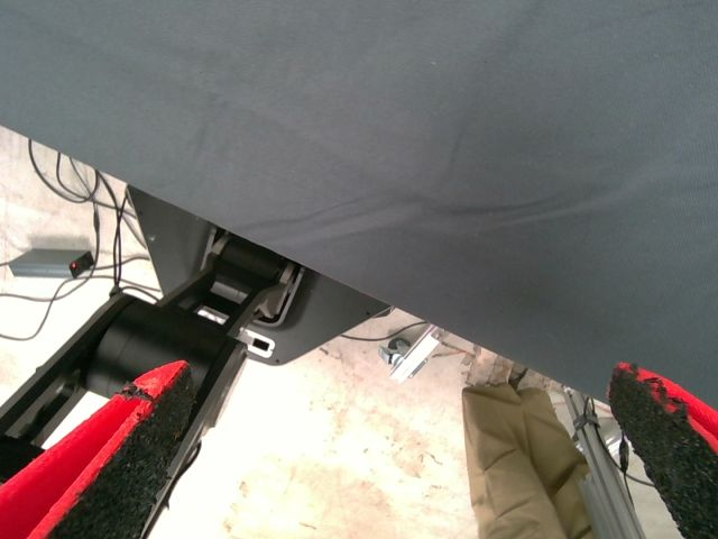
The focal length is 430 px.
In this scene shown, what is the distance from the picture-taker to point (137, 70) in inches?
8.34

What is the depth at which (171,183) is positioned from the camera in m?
0.240

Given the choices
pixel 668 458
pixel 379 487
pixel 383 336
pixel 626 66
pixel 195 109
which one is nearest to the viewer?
pixel 668 458

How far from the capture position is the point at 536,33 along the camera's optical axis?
0.609ft

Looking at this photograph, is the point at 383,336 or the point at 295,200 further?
the point at 383,336

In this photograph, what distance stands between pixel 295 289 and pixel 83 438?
835mm

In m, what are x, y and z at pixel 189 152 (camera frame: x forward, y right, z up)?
(0.230, -0.095, 0.060)

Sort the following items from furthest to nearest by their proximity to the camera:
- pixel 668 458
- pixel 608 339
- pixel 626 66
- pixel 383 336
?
pixel 383 336, pixel 608 339, pixel 626 66, pixel 668 458

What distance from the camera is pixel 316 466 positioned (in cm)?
129.5

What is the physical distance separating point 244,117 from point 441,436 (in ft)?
3.918

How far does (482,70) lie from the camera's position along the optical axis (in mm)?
195

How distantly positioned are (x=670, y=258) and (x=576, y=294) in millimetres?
50

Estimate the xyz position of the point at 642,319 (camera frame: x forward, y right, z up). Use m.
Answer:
(0.247, 0.160, -0.032)

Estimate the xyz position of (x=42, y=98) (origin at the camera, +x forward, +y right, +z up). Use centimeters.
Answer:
(22.4, -17.0, 8.7)

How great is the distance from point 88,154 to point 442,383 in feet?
3.496

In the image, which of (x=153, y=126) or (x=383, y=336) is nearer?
(x=153, y=126)

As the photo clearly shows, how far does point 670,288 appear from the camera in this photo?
0.774 feet

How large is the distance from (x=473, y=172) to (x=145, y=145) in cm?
17.5

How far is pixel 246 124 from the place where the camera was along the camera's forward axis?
219mm

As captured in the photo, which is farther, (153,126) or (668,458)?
(153,126)

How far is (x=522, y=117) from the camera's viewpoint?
203mm

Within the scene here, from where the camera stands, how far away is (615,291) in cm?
24.1

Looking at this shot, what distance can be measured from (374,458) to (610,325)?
45.77 inches
